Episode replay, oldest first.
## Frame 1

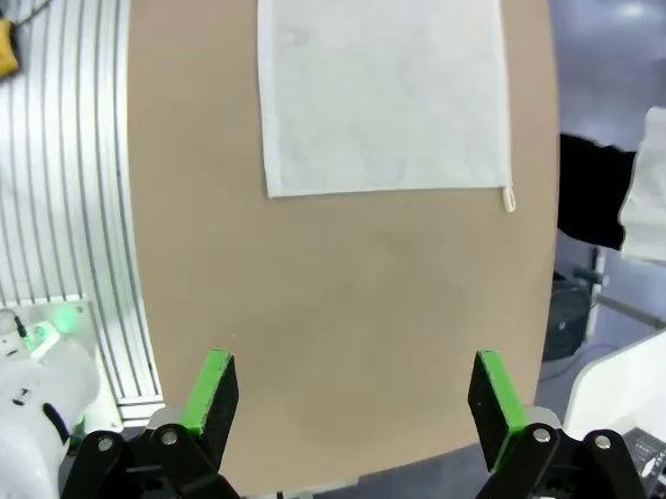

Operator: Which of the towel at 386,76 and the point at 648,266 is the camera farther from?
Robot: point at 648,266
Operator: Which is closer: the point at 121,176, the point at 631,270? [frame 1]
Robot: point at 121,176
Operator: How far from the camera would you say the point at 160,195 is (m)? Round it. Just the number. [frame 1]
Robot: 0.44
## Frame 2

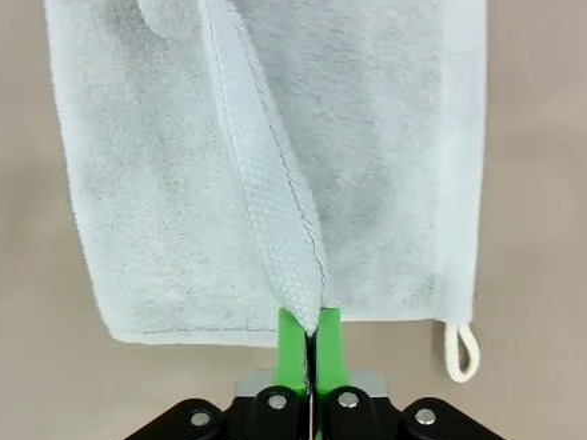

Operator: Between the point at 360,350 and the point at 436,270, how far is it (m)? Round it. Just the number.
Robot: 0.06
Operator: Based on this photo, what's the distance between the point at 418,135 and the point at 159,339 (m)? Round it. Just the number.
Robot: 0.16
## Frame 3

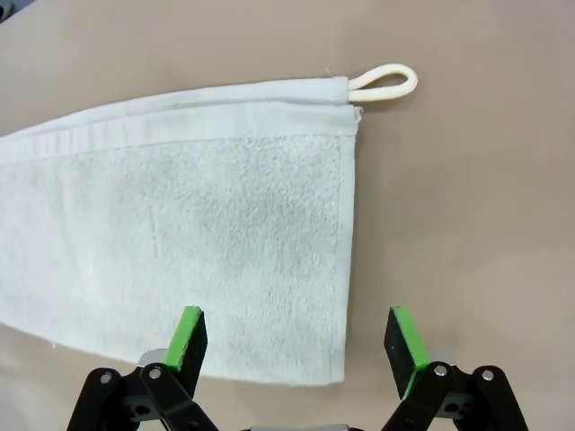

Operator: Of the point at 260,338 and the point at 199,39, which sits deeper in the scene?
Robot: point at 260,338
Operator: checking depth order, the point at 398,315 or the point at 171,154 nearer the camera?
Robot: point at 398,315
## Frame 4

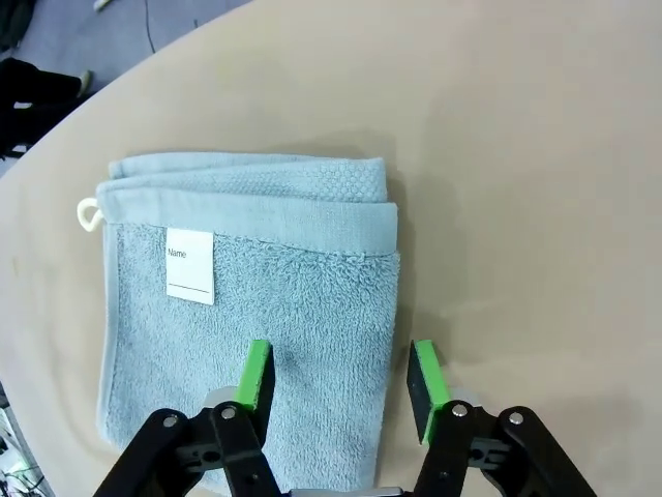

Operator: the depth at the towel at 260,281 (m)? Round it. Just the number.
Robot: 0.15
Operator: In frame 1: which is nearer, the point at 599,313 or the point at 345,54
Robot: point at 345,54
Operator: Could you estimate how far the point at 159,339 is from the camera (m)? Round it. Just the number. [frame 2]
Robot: 0.24
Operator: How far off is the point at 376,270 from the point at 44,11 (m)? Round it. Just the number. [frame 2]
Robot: 0.20
